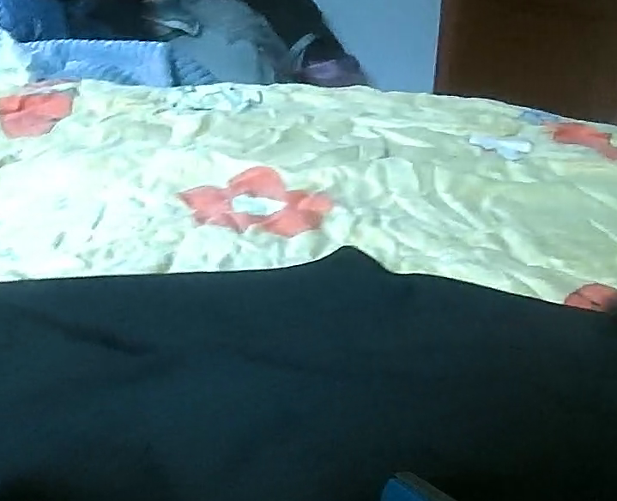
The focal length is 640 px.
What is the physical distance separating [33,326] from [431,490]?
0.150 metres

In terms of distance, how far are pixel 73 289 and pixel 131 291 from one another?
23 mm

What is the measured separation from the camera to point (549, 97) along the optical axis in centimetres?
245.9

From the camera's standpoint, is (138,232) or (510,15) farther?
(510,15)

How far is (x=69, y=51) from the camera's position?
0.999m

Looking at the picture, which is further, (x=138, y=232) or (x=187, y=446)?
(x=138, y=232)

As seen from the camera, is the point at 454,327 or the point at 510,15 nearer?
the point at 454,327

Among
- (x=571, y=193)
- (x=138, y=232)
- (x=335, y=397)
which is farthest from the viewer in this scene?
(x=571, y=193)

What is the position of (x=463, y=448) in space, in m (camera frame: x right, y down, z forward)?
(0.046, 0.055, 0.173)

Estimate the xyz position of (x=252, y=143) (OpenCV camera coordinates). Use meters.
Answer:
(-0.043, -0.087, 0.511)

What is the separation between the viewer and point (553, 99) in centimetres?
246.4

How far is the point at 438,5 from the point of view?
237.7 cm

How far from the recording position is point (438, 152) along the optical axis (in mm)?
526

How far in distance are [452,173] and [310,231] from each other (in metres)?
0.169

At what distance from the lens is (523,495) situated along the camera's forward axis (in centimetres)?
15.5

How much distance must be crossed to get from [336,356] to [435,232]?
188 mm

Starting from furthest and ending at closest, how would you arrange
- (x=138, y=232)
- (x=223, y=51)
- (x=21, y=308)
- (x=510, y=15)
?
(x=510, y=15), (x=223, y=51), (x=138, y=232), (x=21, y=308)

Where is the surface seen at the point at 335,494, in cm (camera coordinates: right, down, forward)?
(0.8, 6.2, 15.4)

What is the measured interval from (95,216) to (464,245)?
0.705ft

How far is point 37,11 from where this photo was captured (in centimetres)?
160.1

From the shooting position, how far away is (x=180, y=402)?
0.178 metres

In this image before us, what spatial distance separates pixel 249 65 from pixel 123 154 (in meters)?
1.557

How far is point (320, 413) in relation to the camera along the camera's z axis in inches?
7.12
